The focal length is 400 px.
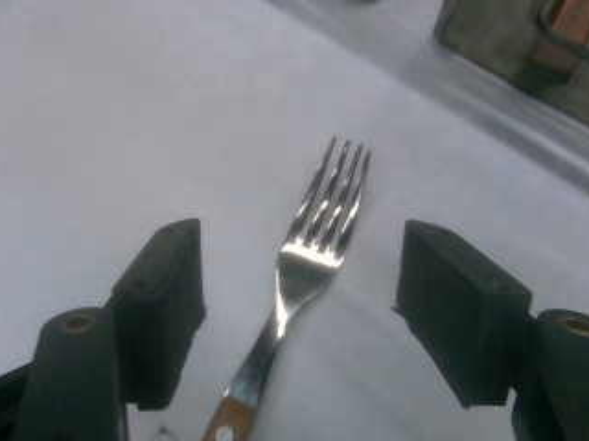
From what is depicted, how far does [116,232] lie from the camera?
172 mm

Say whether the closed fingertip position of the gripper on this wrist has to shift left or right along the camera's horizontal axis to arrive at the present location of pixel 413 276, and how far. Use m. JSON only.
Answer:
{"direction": "right", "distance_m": 0.027}

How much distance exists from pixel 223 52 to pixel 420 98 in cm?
9.5

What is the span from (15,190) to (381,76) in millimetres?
180

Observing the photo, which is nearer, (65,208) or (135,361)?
(135,361)

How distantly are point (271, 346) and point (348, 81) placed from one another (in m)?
0.120

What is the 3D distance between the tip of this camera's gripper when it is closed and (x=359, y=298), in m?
0.056

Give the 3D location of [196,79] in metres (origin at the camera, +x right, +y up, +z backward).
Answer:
(-0.048, 0.068, -0.190)

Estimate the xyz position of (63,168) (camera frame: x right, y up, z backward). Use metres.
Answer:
(-0.111, 0.025, -0.183)

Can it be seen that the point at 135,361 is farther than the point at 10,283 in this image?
No

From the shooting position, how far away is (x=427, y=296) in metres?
0.087

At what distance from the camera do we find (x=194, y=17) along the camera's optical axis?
0.655ft

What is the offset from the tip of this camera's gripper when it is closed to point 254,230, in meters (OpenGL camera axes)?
(-0.017, 0.004, -0.055)

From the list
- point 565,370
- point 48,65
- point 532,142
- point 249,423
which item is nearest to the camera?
point 565,370

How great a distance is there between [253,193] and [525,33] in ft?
0.387

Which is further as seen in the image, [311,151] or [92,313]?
[311,151]

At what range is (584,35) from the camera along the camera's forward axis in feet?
0.559

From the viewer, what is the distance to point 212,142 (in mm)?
180

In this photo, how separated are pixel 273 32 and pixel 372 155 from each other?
8.0 centimetres

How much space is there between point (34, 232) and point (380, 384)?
0.163 meters

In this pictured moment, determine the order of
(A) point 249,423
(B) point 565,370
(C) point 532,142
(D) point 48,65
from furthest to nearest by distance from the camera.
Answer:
(D) point 48,65 > (C) point 532,142 > (A) point 249,423 > (B) point 565,370

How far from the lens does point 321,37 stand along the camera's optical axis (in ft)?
0.624

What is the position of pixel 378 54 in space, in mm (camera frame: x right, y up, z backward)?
(38, 76, -186)

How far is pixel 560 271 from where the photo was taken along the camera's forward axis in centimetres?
15.5

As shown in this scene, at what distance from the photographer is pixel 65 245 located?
0.564 ft

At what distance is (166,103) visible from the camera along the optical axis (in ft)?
0.616

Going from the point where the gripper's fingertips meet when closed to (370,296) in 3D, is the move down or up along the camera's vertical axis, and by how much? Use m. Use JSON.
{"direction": "down", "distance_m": 0.021}
